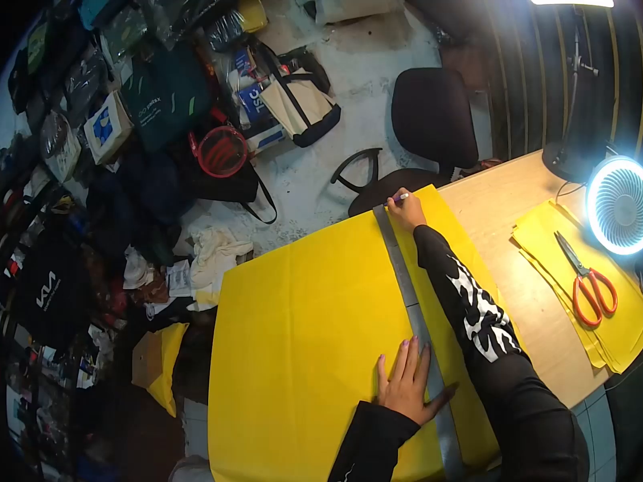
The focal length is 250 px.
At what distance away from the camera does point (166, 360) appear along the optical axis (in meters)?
1.056

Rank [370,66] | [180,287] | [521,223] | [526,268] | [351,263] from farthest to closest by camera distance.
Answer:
[180,287], [370,66], [351,263], [521,223], [526,268]

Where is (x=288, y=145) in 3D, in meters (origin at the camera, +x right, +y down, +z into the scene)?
(-0.165, -0.464, 1.130)

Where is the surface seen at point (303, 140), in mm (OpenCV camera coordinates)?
(-75, -402, 927)

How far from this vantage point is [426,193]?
57.1 centimetres

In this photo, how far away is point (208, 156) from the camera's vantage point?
2.980 feet

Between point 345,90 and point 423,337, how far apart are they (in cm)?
102.7

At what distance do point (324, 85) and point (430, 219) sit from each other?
77.5 centimetres

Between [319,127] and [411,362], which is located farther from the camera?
[319,127]

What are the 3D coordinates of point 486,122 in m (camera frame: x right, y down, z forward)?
(0.888, -0.664, 1.019)

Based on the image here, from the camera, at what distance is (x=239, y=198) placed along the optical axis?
1.213m

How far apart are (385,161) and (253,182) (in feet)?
2.230

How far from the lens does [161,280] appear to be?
1.434 meters

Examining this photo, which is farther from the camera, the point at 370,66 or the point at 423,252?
the point at 370,66

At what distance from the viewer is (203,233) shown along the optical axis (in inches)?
54.15

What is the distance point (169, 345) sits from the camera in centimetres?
112.1

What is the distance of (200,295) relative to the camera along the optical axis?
1.392m

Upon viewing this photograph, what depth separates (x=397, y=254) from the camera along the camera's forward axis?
51.2cm

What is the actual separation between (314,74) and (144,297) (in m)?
1.685

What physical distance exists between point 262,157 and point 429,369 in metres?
1.146

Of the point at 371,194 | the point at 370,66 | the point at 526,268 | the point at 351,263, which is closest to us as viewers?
the point at 526,268

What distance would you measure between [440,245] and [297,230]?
1.215 m
